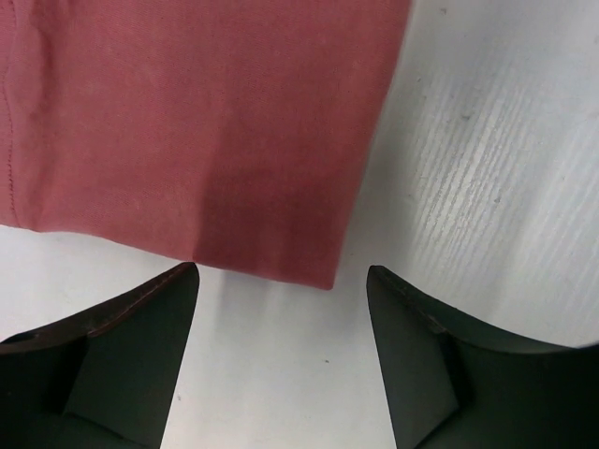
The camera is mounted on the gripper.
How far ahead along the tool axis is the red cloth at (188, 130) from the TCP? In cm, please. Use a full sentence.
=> Looking down the gripper's axis, the fingertips are behind the red cloth at (188, 130) by 5.0 cm.
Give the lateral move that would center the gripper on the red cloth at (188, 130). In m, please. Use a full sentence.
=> Measured left/right from the fingertips, the red cloth at (188, 130) sits 0.041 m to the left.
